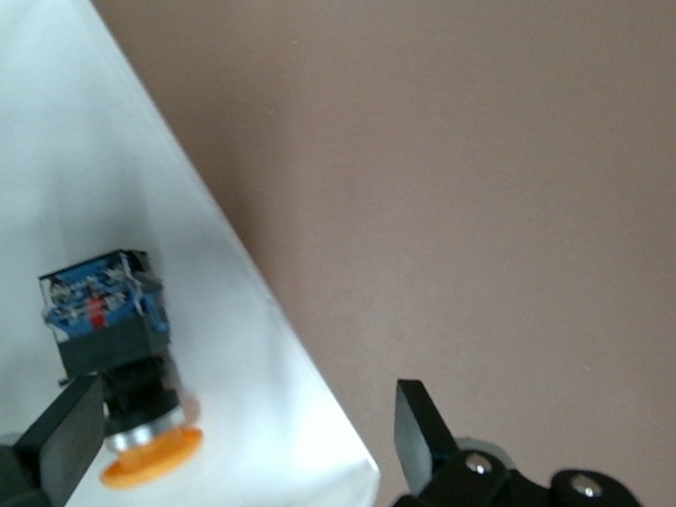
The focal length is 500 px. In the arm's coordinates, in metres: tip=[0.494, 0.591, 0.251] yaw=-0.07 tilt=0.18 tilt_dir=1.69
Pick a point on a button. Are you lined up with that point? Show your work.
Button: at (123, 368)
Going straight down, the gripper lands at: (264, 359)
Offset right in the picture ≈ -0.049 m
Offset up in the picture ≈ 0.004 m
Picture right, in the arm's axes = (cos(yaw), sin(yaw)) = (cos(-0.07), sin(-0.07)) = (0.998, -0.070)
Picture up, in the arm's axes = (-sin(yaw), cos(yaw)) = (0.070, 0.998)
Move = offset right * picture right + offset up * picture up = -0.049 * (0.998, -0.070) + 0.004 * (0.070, 0.998) = (-0.049, 0.007) m
Target = tip + move = (0.494, 0.591) + (-0.049, 0.007) = (0.445, 0.598) m
Distance to move = sqrt((-0.049)^2 + 0.007^2) = 0.049 m
Lined up (within 0.02 m)? 0.049 >= 0.02, so no
